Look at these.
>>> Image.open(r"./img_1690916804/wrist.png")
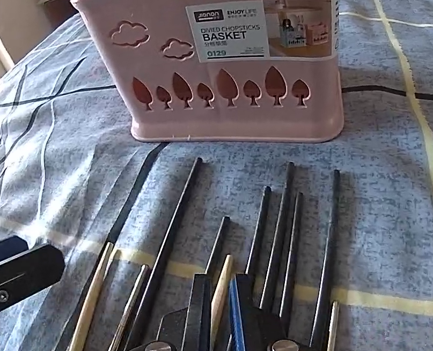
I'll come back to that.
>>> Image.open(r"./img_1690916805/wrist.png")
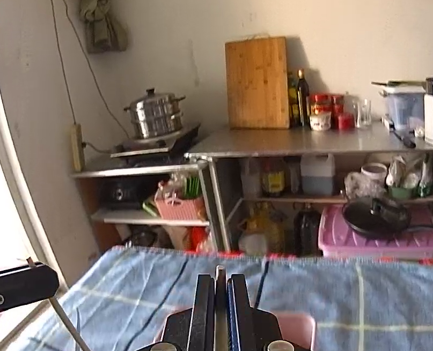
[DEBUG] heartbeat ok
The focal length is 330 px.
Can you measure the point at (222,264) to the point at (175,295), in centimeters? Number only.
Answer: 11
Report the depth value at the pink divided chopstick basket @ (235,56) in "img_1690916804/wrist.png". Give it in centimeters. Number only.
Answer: 17
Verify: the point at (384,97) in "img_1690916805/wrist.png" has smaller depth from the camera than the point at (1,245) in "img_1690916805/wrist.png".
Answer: yes
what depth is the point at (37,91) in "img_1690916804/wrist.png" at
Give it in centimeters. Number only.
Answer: 34
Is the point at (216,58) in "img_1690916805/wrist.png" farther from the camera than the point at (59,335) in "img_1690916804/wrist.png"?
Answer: yes
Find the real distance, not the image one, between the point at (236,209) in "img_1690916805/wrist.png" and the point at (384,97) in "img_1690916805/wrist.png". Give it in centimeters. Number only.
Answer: 86
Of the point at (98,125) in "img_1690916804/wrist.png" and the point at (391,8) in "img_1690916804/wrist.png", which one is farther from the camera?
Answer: point at (391,8) in "img_1690916804/wrist.png"
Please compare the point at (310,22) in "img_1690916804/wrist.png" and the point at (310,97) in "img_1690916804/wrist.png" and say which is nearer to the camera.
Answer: point at (310,22) in "img_1690916804/wrist.png"
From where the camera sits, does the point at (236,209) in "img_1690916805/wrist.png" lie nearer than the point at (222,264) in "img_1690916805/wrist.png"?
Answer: no
